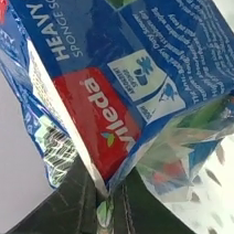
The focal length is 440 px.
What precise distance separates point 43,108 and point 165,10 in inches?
1.88

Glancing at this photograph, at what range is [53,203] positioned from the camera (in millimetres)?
97

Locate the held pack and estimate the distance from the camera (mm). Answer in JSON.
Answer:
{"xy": [102, 48], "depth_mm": 122}

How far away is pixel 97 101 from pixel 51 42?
0.021 metres

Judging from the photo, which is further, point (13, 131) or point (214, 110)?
point (13, 131)

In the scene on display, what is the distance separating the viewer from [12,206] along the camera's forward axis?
2.856ft

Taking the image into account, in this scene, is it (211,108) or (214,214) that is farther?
(214,214)

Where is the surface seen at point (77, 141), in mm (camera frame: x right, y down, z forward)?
(-10, 7, 115)

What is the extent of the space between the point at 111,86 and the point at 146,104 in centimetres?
1.0

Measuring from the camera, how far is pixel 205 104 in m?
0.125

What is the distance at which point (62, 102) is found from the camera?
11.5cm

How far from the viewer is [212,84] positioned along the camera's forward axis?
12.5 cm

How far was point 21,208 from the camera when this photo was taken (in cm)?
87.7

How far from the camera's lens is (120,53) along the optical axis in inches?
4.82

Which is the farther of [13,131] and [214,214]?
[13,131]

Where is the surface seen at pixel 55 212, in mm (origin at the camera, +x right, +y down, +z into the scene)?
(-13, 20, 91)

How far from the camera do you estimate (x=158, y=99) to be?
11.9 centimetres

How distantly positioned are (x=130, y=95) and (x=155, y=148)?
0.066 feet
